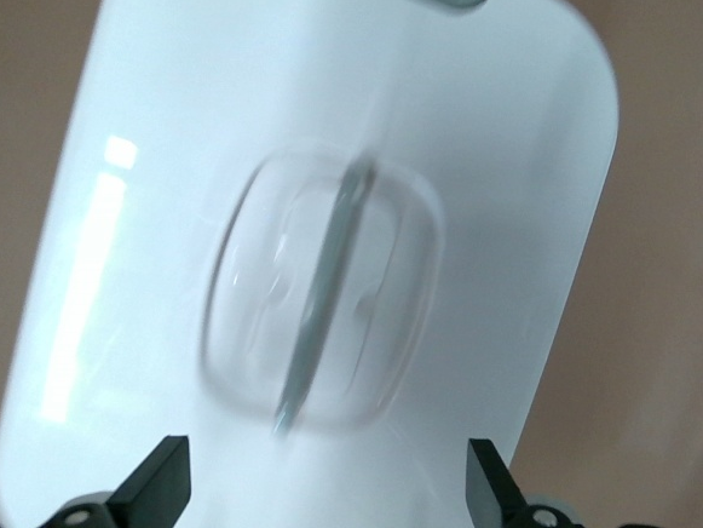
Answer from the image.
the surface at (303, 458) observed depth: 0.226 m.
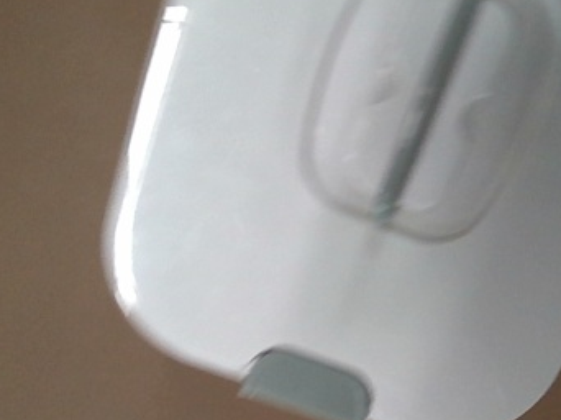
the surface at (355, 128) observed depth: 0.297 m.
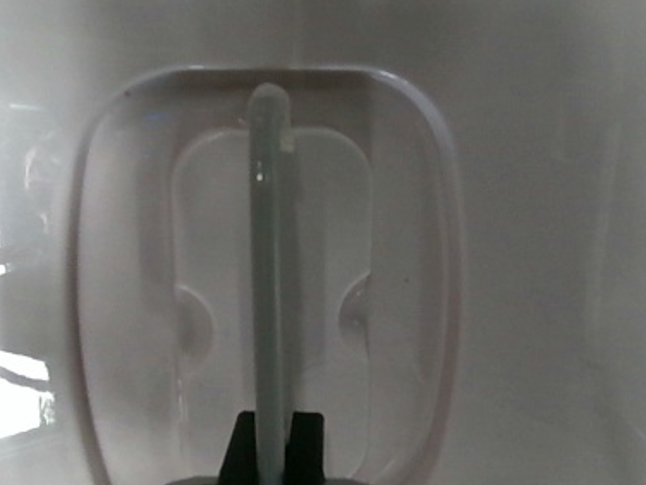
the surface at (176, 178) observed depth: 0.202 m.
